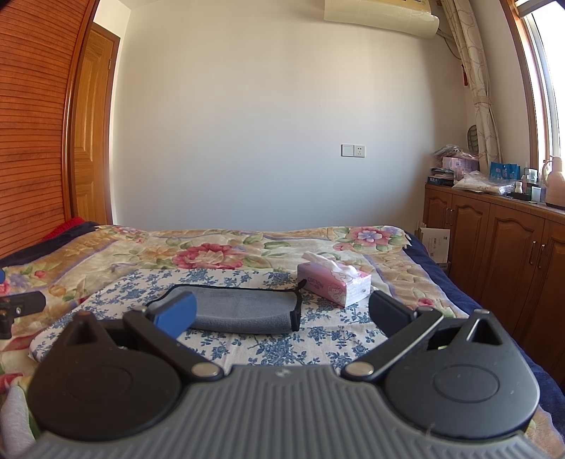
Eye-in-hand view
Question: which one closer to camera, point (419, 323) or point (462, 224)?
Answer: point (419, 323)

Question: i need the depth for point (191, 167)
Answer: 1.82 m

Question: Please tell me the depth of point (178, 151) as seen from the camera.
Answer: 1.79 m

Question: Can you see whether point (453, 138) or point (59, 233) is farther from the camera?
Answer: point (453, 138)

